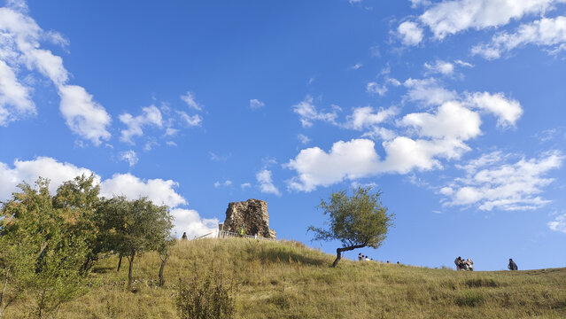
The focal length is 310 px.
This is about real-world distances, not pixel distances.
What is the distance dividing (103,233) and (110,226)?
641 millimetres

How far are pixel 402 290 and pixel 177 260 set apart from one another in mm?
16667

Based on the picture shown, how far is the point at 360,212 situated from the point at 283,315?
51.9 ft

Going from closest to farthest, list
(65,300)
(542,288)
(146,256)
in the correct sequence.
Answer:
(65,300), (542,288), (146,256)

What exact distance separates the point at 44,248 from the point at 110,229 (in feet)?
14.3

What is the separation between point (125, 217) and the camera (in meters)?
20.5

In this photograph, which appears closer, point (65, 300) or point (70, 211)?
point (65, 300)

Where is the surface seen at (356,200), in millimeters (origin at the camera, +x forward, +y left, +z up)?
(28891, -6834, -3829)

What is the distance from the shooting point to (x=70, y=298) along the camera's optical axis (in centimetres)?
1220

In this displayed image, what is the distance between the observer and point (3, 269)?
1291 cm

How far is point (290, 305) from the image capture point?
576 inches

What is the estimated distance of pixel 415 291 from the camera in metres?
15.7

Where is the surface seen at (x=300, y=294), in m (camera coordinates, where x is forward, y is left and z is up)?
(16.28, -0.93, -7.08)

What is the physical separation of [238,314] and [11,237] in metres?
11.9

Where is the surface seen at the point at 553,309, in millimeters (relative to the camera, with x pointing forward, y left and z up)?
(12094, -10513, -5843)

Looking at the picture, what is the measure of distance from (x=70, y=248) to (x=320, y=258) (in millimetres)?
20216

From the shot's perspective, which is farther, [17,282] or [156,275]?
[156,275]

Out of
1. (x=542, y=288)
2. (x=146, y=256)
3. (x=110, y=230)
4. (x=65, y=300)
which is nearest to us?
(x=65, y=300)

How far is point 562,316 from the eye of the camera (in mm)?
11258

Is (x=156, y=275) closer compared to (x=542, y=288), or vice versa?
(x=542, y=288)

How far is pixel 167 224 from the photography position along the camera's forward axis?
22172 mm

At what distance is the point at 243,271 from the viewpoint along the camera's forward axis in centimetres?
2225

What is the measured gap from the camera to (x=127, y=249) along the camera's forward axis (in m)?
20.2
